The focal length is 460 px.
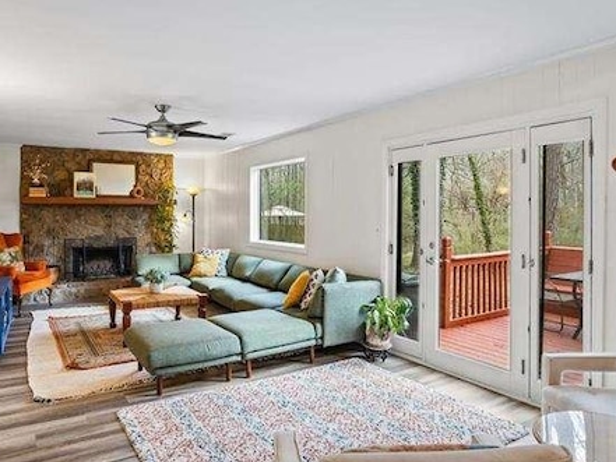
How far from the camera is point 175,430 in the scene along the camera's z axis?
9.40 ft

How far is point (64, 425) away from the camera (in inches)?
115

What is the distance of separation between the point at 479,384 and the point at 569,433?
2010 millimetres

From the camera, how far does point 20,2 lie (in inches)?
85.5

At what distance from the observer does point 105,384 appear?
140 inches

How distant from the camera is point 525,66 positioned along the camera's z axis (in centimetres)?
338

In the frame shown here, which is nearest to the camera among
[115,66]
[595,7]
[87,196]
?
[595,7]

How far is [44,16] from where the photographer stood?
234 cm

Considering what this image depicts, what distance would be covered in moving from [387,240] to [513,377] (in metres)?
1.60

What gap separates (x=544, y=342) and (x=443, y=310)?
0.89 metres

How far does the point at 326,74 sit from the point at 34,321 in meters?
4.64

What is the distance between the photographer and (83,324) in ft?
17.5

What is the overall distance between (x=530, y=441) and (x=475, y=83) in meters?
2.61

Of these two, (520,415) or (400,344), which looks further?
(400,344)

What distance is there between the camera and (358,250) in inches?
198

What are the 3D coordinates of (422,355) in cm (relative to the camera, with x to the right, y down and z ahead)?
(105, 115, 443)

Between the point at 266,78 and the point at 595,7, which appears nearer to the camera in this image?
the point at 595,7

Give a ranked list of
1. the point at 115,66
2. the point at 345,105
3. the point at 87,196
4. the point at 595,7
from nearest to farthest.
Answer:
the point at 595,7, the point at 115,66, the point at 345,105, the point at 87,196

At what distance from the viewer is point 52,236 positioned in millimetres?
7228

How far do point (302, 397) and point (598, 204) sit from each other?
2.41 m

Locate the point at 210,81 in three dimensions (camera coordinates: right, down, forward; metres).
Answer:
(-0.81, -1.24, 3.66)

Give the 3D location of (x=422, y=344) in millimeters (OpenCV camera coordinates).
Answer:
(1049, 1045, 4433)

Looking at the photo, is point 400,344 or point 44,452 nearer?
point 44,452
